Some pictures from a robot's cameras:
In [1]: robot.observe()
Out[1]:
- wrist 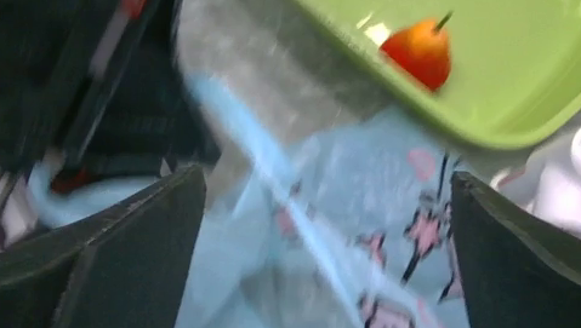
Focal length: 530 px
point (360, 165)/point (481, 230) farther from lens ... point (360, 165)
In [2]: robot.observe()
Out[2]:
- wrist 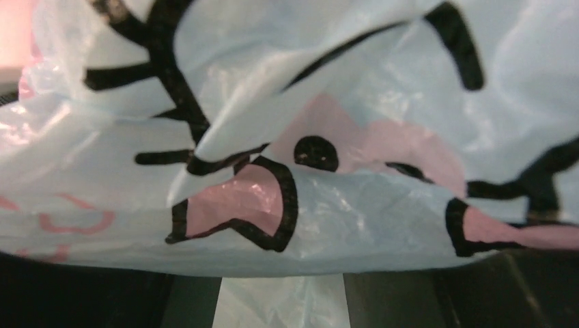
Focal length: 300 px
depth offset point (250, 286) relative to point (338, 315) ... 41 mm
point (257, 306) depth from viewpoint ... 207 mm
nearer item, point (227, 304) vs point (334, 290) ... point (334, 290)
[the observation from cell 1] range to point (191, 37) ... 459 mm
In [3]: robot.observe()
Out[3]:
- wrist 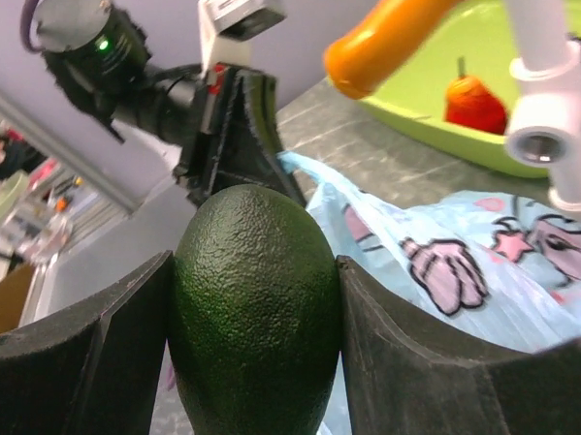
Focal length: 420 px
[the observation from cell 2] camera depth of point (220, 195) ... 63 mm
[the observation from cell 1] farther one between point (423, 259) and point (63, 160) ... point (423, 259)
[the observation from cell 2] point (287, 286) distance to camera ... 195 mm
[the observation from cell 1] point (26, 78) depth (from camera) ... 212 mm
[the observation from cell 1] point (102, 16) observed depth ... 199 mm
